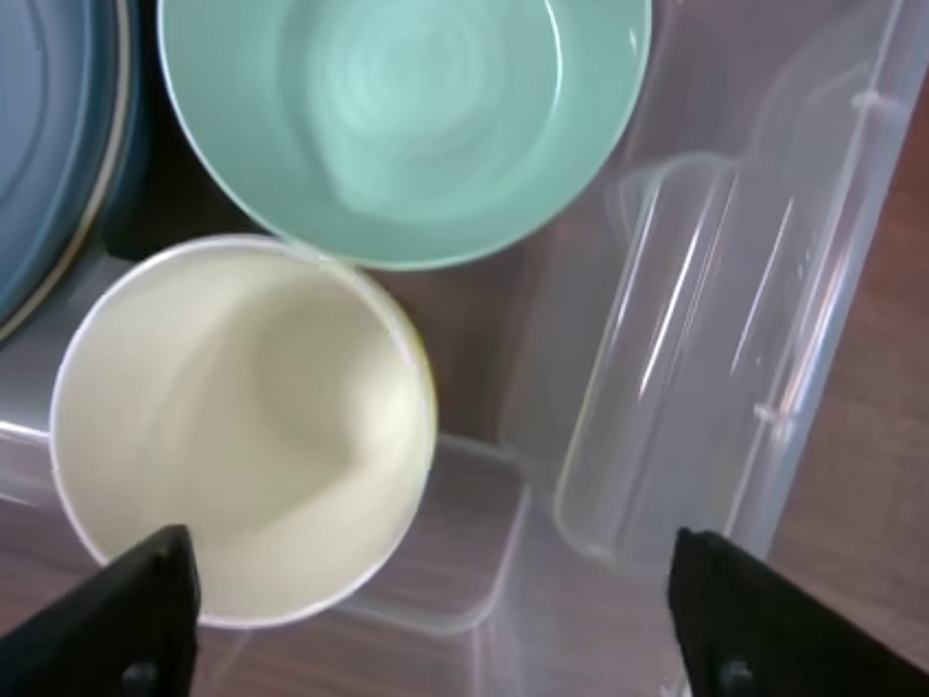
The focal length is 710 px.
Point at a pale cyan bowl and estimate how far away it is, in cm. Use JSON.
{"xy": [403, 49], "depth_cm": 22.0}
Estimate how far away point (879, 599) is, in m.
0.25
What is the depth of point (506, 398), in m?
0.25
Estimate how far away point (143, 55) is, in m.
0.21
